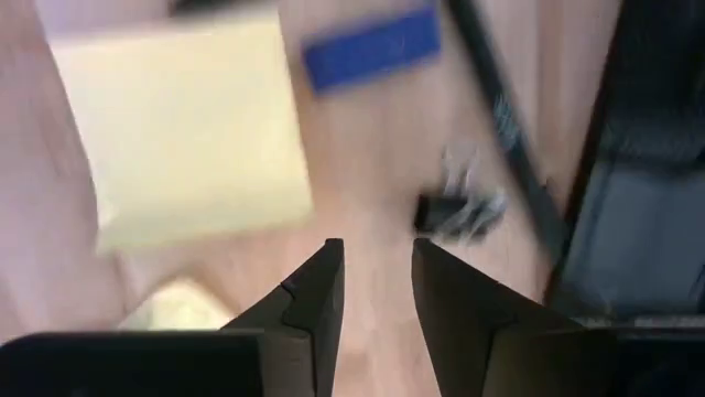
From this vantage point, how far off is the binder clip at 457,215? around 15.6 centimetres
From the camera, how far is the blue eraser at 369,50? around 12.8 centimetres
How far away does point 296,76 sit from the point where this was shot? around 13.3 centimetres
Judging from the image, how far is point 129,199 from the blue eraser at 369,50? around 10.4 centimetres
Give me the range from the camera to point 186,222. around 13.9 centimetres
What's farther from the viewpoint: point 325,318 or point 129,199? point 129,199
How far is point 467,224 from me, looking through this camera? around 16.0 centimetres
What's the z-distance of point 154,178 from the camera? around 13.3 centimetres
